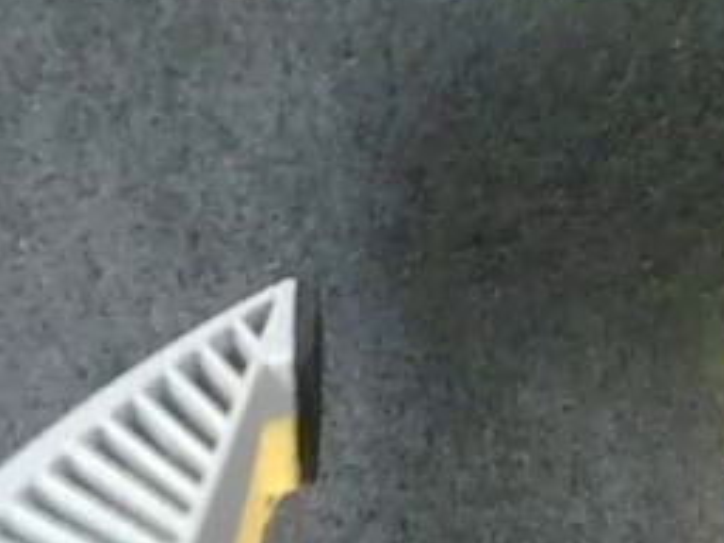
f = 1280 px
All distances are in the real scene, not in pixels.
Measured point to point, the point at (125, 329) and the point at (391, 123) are 4 centimetres apart.
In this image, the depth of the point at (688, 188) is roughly 13 centimetres.
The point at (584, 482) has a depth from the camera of 14 centimetres.
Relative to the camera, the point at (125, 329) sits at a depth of 14 centimetres.
